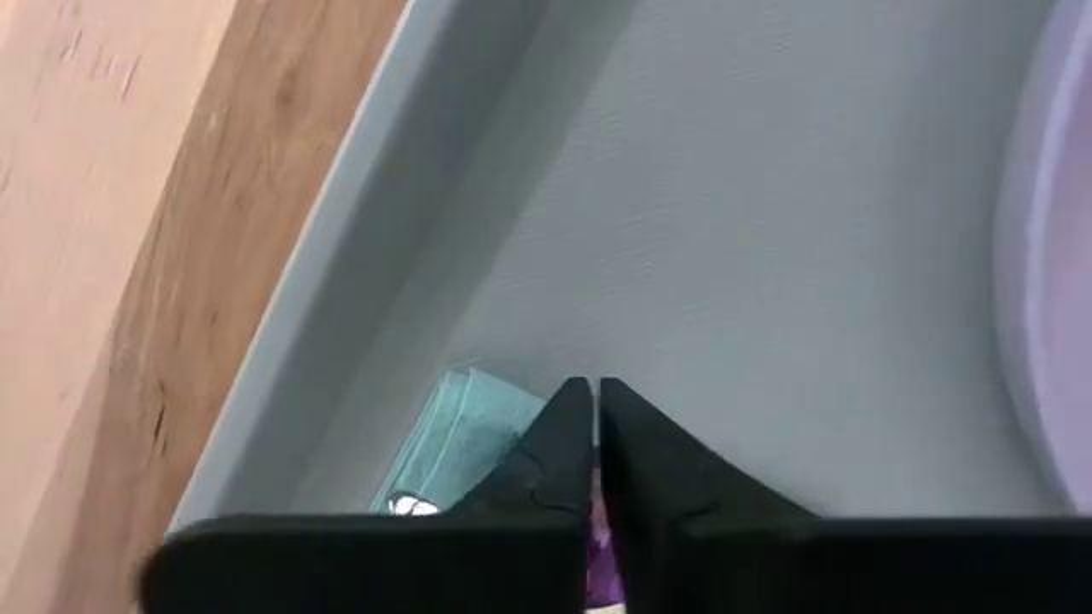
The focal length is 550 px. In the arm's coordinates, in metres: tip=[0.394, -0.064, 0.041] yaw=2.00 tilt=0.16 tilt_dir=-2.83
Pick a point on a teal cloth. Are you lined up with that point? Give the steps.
Teal cloth: at (480, 411)
Going straight down, the gripper lands at: (587, 360)
Offset right in the image ≈ -0.027 m
Offset up in the image ≈ -0.012 m
Image right, in the arm's axes = (cos(yaw), sin(yaw)) = (cos(2.00), sin(2.00)) = (-0.416, 0.909)
Image up, in the arm's axes = (-sin(yaw), cos(yaw)) = (-0.909, -0.416)
Move = offset right * image right + offset up * image up = -0.027 * (-0.416, 0.909) + (-0.012) * (-0.909, -0.416) = (0.022, -0.020) m
Target = tip + move = (0.394, -0.064) + (0.022, -0.020) = (0.416, -0.084) m
Length of the move = sqrt(0.022^2 + (-0.020)^2) = 0.030 m
Lined up (within 0.02 m)? 0.030 >= 0.02, so no
